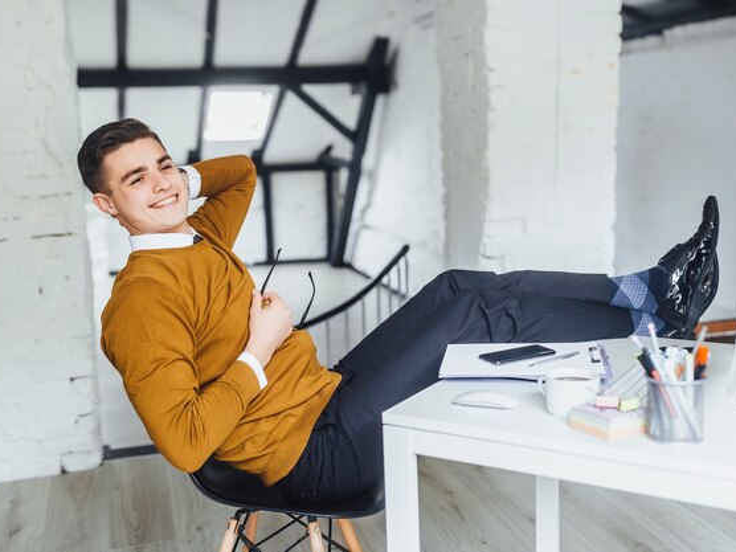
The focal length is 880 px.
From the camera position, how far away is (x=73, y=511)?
8.83ft

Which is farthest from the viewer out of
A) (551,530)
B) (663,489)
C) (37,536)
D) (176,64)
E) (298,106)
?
(298,106)

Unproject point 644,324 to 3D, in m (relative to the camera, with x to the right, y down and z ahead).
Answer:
(0.61, 0.11, 1.94)

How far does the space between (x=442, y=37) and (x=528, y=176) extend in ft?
2.23

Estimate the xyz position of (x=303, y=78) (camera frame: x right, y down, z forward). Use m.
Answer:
(-0.57, -1.76, 7.87)

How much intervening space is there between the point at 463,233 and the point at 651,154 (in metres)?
2.38

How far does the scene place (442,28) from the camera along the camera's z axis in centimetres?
347

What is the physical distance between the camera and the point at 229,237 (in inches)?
84.7

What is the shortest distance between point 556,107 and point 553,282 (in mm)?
1323

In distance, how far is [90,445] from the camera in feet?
9.94

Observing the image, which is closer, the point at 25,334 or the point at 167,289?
the point at 167,289

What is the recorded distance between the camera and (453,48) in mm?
3390

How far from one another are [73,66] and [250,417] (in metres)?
1.76

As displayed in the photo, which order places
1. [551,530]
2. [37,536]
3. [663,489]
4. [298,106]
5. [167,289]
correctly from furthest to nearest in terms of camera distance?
1. [298,106]
2. [37,536]
3. [551,530]
4. [167,289]
5. [663,489]

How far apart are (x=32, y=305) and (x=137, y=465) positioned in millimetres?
654

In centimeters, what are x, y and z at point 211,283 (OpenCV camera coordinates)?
(-30, 2, 168)

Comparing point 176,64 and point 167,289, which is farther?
point 176,64

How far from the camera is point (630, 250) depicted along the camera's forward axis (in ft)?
18.1

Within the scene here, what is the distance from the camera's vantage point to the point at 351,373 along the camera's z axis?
2.02m

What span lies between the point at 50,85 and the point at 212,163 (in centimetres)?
102

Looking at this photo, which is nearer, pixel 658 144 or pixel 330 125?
pixel 658 144

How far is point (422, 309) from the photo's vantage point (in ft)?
6.98

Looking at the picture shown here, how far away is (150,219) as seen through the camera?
1.68 metres
